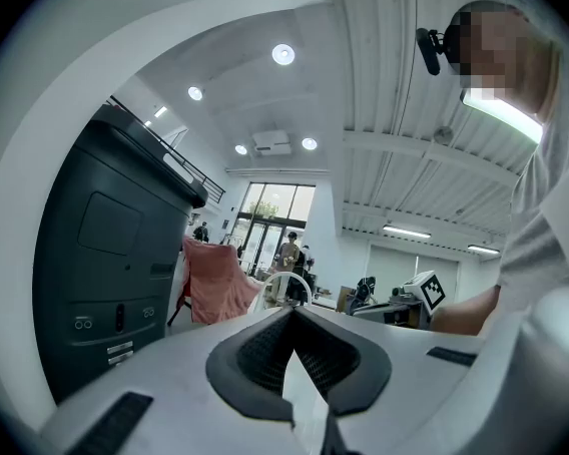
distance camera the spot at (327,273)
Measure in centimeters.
466.3 cm
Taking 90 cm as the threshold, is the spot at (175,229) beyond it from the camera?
no
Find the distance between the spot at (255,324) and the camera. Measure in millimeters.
81 mm
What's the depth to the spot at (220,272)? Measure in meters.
0.975 m
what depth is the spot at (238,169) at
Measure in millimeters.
6693 mm
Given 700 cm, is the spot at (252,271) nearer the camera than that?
yes
